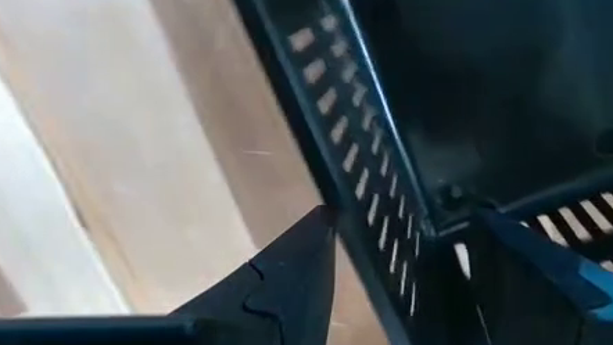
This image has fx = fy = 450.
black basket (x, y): column 562, row 76
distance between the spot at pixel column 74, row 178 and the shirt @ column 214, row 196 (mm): not in the image
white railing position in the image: no white railing in this image
